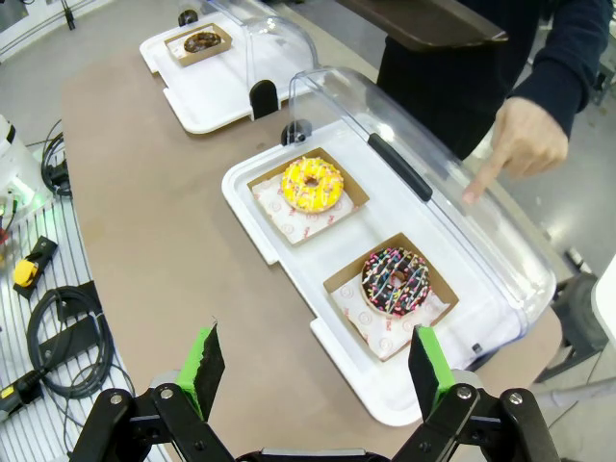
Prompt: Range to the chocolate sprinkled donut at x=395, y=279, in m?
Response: It's about 0.448 metres away.

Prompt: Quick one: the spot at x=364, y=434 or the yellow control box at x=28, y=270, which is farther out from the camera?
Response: The yellow control box at x=28, y=270 is more distant.

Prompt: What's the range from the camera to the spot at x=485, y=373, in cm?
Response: 42.5 centimetres, roughly.

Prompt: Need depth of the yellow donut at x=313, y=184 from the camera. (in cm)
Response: It's roughly 52.5 centimetres from the lens.

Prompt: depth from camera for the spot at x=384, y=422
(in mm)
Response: Close to 378 millimetres.

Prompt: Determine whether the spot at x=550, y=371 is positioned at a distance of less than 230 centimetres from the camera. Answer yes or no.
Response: Yes

